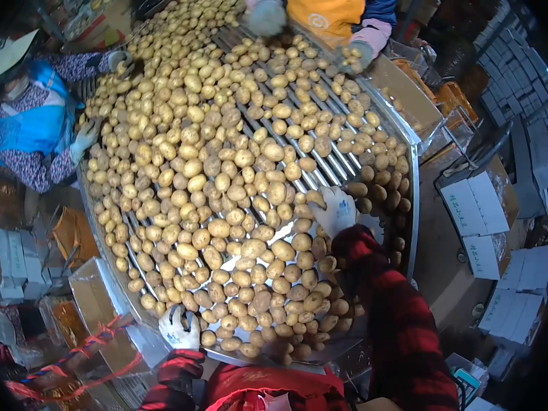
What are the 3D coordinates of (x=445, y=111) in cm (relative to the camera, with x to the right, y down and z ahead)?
(101.2, -54.5, 83.4)

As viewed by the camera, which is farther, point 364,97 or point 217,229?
point 364,97

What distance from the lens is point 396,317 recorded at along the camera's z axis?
268 mm

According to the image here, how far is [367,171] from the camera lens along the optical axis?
1.767ft

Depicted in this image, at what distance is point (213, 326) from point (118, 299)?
12.86 inches

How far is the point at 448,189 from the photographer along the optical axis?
3.520 ft

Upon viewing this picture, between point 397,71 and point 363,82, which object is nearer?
point 363,82

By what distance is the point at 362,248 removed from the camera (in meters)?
0.388

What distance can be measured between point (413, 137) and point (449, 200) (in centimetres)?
92.2

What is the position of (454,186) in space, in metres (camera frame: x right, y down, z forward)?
(1.212, -0.126, 1.024)

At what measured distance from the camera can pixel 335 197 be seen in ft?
1.489

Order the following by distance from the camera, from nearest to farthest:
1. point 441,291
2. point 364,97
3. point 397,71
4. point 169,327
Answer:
point 169,327
point 364,97
point 397,71
point 441,291

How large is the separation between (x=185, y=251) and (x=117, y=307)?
1.233 ft

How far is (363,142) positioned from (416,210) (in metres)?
0.254

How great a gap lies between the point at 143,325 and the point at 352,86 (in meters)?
0.968

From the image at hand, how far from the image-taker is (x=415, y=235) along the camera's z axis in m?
0.503

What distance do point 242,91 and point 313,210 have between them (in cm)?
39.9

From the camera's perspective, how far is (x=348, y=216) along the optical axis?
44.2cm

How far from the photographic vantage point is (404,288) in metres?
0.287

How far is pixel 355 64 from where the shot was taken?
478 millimetres

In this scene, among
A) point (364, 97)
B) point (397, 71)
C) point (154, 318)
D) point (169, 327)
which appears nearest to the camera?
point (169, 327)

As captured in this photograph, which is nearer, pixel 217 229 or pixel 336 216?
pixel 336 216

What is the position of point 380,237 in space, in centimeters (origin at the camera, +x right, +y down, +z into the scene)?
(30.1, 9.1, 54.2)
